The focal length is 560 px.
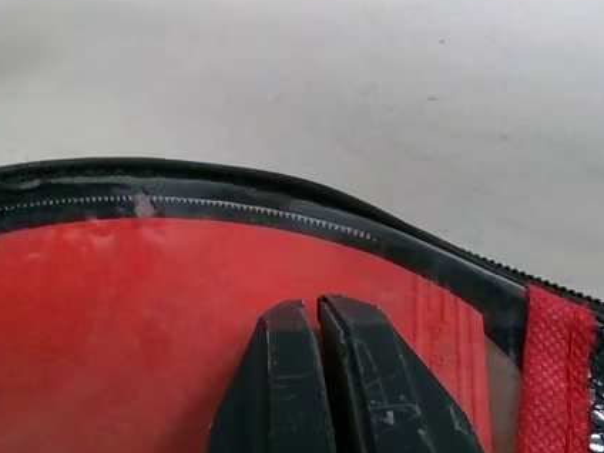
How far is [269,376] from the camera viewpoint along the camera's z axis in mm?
71

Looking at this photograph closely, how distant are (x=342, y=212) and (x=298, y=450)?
2.94 inches

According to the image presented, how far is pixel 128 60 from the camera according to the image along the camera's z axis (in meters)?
0.19

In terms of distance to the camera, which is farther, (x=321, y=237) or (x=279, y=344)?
(x=321, y=237)

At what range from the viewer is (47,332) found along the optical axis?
0.334 feet

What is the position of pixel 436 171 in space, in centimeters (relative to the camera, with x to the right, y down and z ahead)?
(3.6, -1.5, 15.8)

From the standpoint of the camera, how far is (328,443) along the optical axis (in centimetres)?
6.2

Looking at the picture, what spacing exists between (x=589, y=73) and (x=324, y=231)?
0.391 ft

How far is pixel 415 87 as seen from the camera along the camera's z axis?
18.3 cm

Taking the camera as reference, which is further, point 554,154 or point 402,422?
point 554,154

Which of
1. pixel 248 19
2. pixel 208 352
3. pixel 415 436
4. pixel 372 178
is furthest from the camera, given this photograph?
pixel 248 19

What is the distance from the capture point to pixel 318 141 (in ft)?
0.55

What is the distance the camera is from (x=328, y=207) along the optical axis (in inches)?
5.14

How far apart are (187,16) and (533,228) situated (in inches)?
5.74

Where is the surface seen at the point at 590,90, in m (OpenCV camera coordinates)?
(0.089, -0.042, 0.182)

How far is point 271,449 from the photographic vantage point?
6.1 cm

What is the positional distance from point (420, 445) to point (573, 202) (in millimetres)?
109

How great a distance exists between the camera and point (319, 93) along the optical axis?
181 millimetres

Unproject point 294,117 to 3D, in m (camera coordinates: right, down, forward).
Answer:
(-0.003, -0.033, 0.174)

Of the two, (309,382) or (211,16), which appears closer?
(309,382)

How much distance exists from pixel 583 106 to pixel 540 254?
0.06m

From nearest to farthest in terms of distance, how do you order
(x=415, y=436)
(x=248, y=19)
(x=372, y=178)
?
(x=415, y=436)
(x=372, y=178)
(x=248, y=19)

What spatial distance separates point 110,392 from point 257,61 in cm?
13.0
